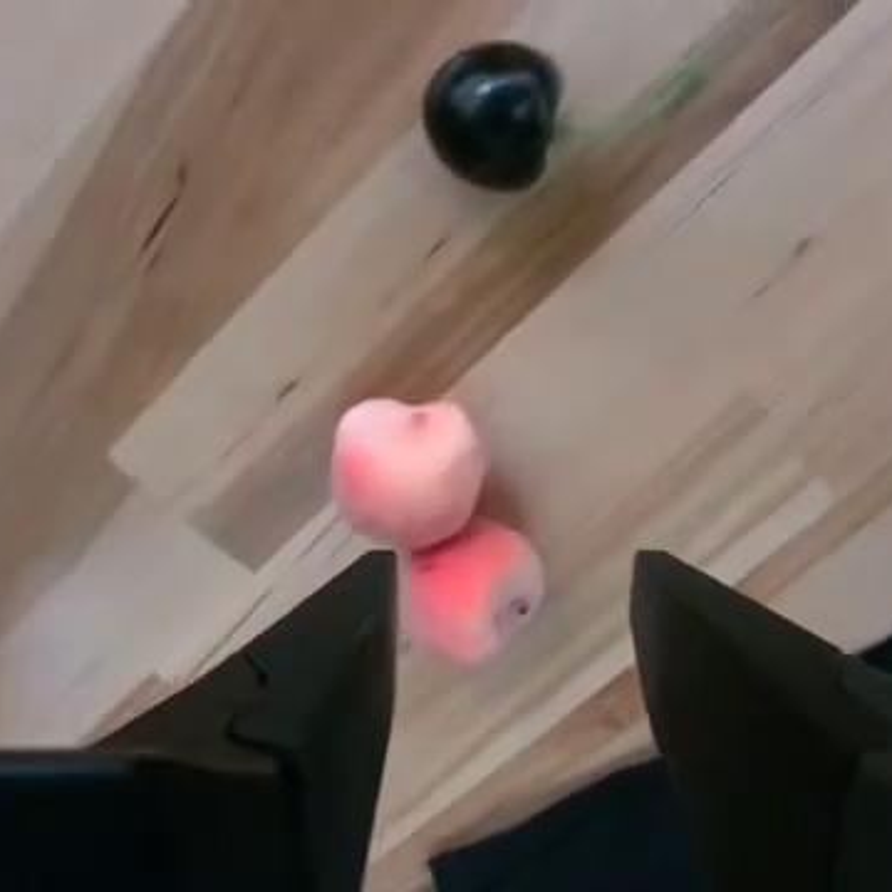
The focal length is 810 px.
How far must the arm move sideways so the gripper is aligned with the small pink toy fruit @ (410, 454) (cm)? left by 1.9
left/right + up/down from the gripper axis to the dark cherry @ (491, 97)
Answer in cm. left by 0.4 / up by 6.6
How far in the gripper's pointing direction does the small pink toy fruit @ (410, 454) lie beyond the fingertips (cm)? 5.1
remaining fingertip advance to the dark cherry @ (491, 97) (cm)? 5.4
